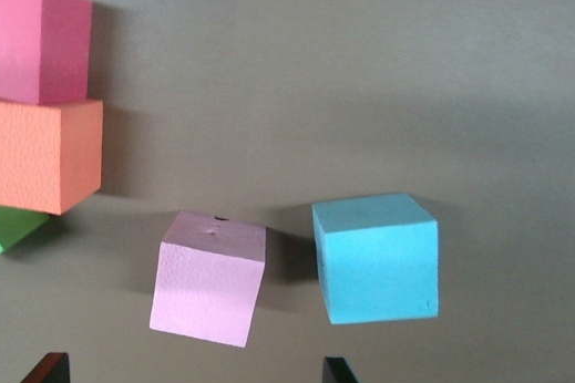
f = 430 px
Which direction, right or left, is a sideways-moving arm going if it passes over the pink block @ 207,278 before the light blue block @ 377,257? Right
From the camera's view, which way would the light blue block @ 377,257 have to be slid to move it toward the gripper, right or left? Left
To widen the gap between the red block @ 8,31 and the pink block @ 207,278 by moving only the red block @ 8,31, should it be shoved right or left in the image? Left
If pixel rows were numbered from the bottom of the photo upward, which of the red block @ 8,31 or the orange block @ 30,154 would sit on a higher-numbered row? The red block
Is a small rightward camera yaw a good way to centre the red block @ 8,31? No
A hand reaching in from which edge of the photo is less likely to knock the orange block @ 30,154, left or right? Right
